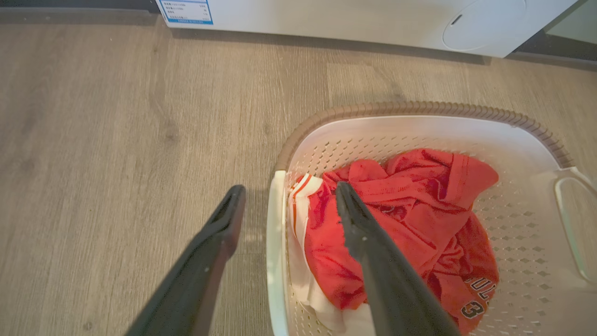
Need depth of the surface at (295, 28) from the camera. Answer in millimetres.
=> 357 millimetres
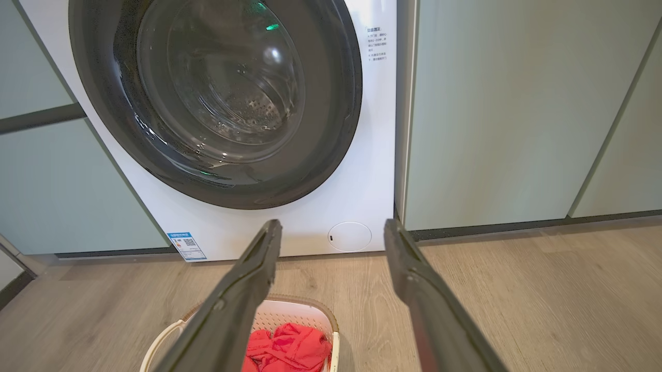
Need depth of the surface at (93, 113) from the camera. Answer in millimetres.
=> 489 millimetres
